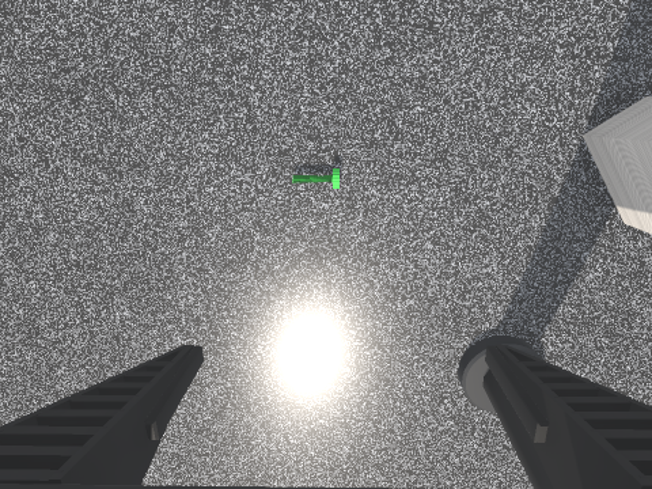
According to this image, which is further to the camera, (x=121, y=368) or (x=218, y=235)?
(x=121, y=368)

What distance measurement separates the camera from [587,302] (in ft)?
1.303

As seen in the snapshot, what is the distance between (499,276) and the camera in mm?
393

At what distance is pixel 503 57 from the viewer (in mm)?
328

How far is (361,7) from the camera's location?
321 mm

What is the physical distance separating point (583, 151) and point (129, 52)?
0.422 meters

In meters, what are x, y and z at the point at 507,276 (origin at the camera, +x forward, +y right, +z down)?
(0.393, 0.188, 0.033)

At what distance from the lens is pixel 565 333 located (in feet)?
1.346

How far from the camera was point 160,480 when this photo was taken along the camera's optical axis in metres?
0.510

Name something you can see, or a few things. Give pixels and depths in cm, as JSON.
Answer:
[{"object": "bolt", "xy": [319, 178], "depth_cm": 35.7}]

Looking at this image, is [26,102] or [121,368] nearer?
[26,102]

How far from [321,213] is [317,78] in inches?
4.92

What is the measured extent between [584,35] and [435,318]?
290mm

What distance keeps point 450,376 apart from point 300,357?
0.567ft

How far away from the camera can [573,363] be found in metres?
0.422

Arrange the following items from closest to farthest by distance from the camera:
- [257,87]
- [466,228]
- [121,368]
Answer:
[257,87] < [466,228] < [121,368]

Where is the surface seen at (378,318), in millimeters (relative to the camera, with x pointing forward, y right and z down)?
(416, 57, 81)

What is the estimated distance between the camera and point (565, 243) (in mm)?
378
